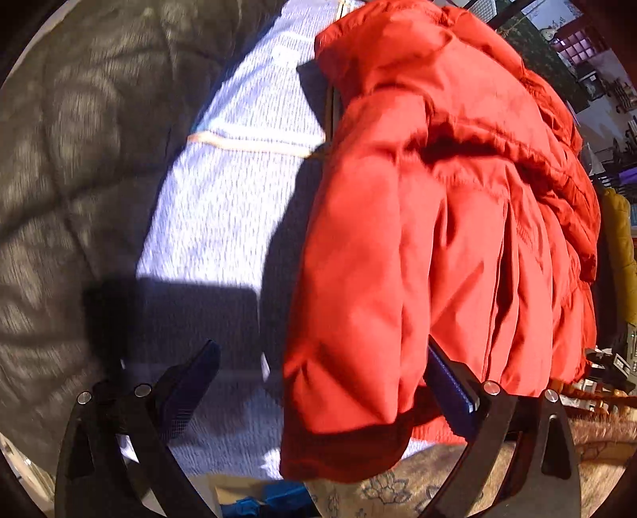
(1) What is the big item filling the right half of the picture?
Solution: A red puffy jacket
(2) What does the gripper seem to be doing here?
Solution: Handling or sorting clothes
(3) Estimate the camera's range to the point at 304,450.
Solution: approximately 0.085m
(4) Let me know the depth of the point at pixel 223,207.
Solution: approximately 0.163m
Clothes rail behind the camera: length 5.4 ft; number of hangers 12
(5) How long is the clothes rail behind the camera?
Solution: 5.4 ft
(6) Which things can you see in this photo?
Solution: A red puffy jacket, a dark quilted garment, blue denim-like fabric, patterned beige cloth, and two black gripper jaws.
